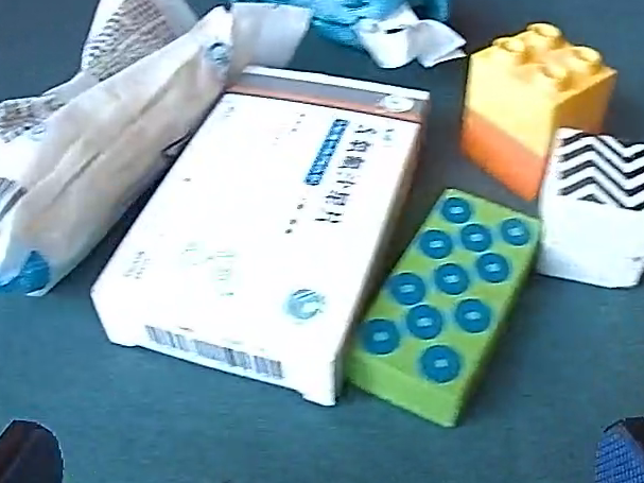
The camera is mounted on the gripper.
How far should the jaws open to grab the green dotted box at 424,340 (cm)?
3.0 centimetres

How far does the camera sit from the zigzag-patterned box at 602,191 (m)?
Maybe 0.156 metres.

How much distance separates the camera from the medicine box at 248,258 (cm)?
Around 15.9 centimetres.

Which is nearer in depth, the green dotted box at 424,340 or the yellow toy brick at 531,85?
The closer one is the green dotted box.

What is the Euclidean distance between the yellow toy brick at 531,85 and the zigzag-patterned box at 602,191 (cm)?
~3.7 centimetres

